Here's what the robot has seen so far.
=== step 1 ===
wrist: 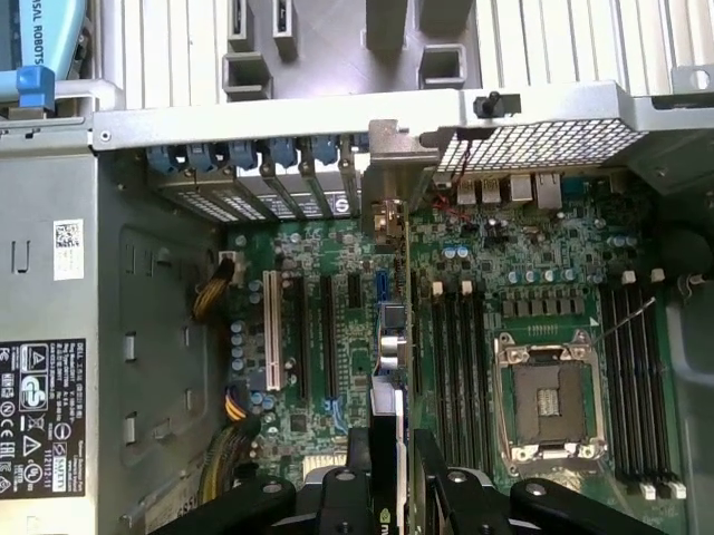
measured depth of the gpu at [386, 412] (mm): 122
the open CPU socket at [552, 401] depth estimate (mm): 315
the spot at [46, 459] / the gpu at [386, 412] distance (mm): 152
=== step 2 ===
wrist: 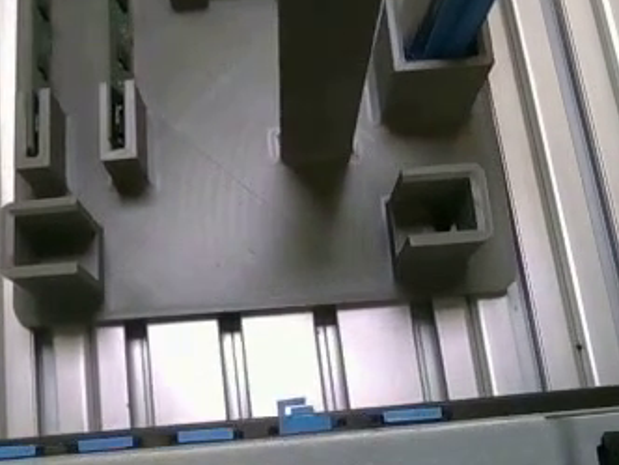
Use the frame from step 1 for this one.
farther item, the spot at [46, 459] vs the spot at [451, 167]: spot at [451, 167]
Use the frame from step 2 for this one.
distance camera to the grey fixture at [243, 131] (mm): 325
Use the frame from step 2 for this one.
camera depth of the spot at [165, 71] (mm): 332
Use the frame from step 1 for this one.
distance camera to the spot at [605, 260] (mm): 324
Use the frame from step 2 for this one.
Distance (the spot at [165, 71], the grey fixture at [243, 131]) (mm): 46
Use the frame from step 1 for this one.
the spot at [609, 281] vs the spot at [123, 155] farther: spot at [609, 281]
